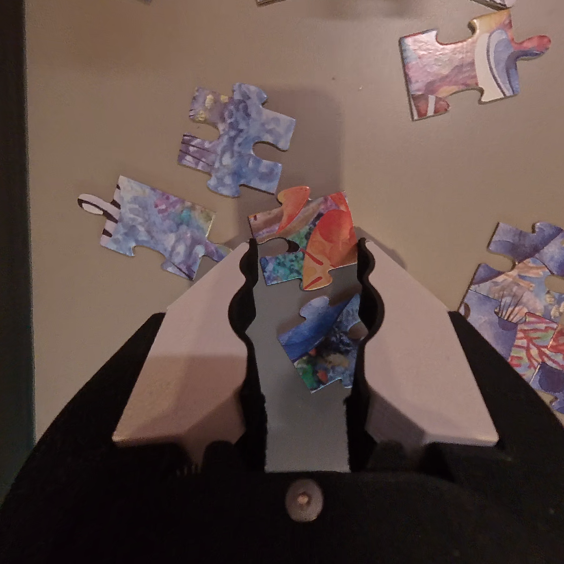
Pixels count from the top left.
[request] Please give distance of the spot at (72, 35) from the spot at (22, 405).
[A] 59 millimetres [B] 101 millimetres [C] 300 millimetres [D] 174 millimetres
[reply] [D]
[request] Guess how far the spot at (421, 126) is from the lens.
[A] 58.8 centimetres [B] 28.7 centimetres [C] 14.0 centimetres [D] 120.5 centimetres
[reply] [C]
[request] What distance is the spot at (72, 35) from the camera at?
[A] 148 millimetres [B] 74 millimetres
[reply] [A]
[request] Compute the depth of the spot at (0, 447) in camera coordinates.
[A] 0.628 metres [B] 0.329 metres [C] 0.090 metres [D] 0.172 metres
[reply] [D]
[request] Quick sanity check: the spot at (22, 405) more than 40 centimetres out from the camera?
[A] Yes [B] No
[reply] [B]
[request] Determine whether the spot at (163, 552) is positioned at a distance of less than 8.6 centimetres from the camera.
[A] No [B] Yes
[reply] [B]
